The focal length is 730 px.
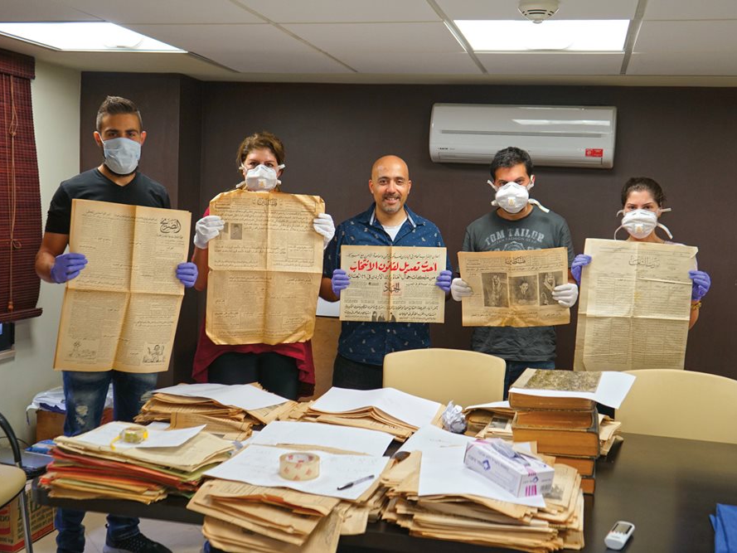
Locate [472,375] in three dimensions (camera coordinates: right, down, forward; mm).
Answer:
(406, 384, 2831)

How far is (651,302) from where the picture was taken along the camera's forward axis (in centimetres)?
274

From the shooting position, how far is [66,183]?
2.83m

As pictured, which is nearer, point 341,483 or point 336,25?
point 341,483

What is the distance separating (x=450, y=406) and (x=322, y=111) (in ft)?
9.61

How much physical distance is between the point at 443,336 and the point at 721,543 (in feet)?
10.3

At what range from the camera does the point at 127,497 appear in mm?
1653

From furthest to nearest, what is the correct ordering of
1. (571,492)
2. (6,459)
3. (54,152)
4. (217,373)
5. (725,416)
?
(54,152) → (6,459) → (217,373) → (725,416) → (571,492)

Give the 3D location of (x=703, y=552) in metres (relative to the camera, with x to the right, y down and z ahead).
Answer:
(0.67, 0.56, 1.46)

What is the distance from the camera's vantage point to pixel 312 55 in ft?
12.0

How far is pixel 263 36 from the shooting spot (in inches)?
129

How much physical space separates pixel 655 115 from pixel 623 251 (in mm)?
1818

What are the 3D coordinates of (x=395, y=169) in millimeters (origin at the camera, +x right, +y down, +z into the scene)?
(113, -456, 3111)

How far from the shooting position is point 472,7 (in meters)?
2.60

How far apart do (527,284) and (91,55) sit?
2660 mm

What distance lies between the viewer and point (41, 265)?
9.16 feet

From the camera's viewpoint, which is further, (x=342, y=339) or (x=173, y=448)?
(x=342, y=339)

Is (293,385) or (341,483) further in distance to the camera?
(293,385)

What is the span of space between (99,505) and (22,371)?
292 cm

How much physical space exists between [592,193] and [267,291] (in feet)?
7.60

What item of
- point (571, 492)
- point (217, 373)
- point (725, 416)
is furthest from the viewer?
point (217, 373)

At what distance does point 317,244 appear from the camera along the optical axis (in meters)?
2.90

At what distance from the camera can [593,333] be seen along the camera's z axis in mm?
2776
